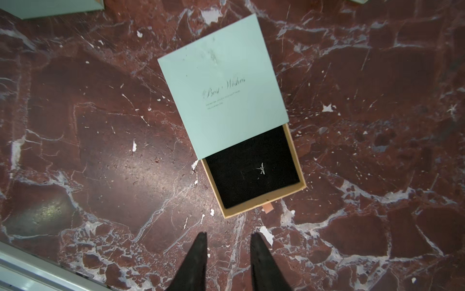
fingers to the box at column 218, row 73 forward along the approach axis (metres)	0.09
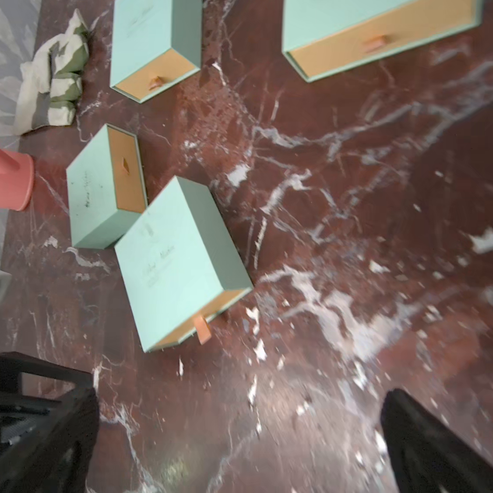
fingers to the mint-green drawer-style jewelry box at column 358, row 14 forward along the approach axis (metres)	0.12
